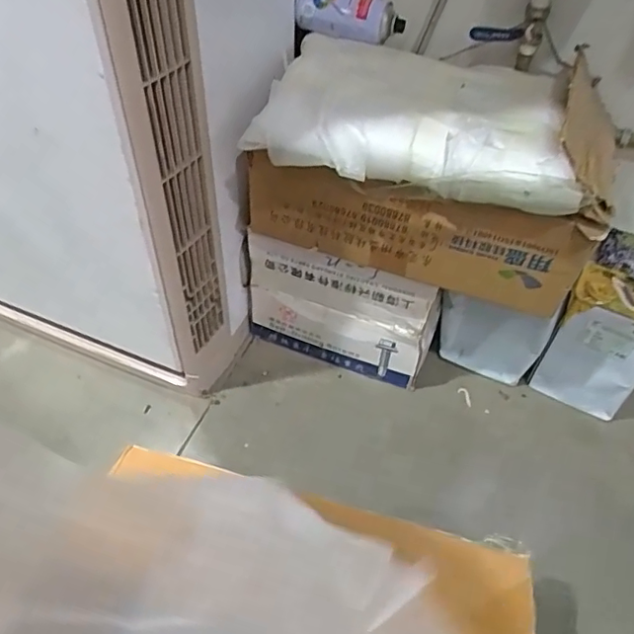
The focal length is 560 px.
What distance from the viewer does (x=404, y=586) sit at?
0.54 m

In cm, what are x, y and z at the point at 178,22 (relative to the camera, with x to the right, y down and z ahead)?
(-15.2, -32.3, 61.9)

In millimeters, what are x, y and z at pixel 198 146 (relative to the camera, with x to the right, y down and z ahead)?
(-159, -229, 759)

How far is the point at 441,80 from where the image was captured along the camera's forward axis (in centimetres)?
90.6

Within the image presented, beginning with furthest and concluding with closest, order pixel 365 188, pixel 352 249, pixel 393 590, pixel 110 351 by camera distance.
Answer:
pixel 110 351 > pixel 352 249 > pixel 365 188 > pixel 393 590

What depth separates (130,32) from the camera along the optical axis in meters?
0.59

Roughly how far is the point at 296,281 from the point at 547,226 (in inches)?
17.64

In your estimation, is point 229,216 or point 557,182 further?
point 229,216

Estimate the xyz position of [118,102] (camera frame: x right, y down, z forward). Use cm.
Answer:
(-22.8, -24.6, 64.7)

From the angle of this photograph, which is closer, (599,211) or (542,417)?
(599,211)

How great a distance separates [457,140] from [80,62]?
18.12 inches

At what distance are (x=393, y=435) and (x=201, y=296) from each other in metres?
0.45

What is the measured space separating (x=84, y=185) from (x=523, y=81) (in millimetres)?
692

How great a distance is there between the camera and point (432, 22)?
1107mm

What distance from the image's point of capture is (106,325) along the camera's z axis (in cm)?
101.2

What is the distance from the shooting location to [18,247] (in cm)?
91.7

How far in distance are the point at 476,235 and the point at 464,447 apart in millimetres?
446

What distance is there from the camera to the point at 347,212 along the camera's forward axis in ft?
2.78

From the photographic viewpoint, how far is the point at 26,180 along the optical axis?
2.673 ft

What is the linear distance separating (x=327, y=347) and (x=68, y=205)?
1.754 ft

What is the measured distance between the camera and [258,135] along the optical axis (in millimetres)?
764

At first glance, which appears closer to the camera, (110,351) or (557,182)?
(557,182)

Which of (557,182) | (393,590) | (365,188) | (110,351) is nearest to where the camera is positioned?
(393,590)
